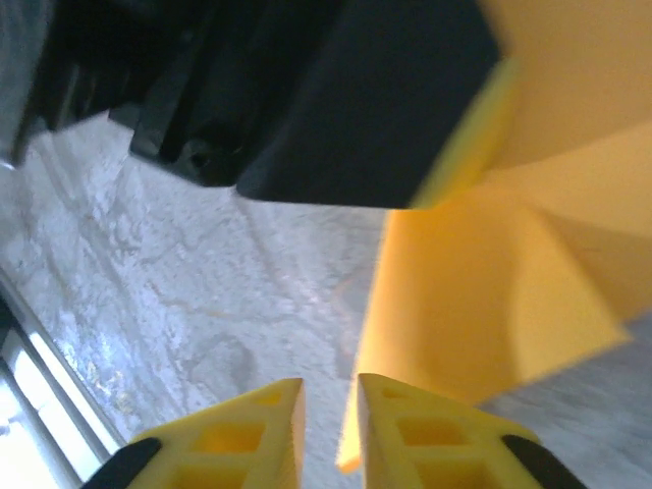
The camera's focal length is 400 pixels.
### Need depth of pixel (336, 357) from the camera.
About 13.8 cm

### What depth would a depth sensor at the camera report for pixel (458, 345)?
About 11.8 cm

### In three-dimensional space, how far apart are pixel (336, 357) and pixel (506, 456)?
About 8.4 cm

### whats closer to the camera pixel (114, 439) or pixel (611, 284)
Pixel (611, 284)

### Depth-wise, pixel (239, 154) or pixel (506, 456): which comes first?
Pixel (506, 456)

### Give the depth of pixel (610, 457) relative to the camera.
About 10.2 cm

